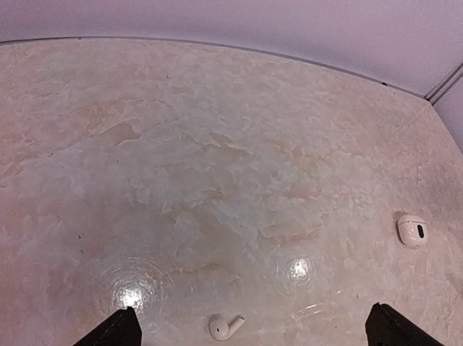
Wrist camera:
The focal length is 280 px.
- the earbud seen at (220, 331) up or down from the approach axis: down
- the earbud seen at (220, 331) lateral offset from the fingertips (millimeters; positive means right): -24
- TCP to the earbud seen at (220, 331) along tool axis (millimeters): 74
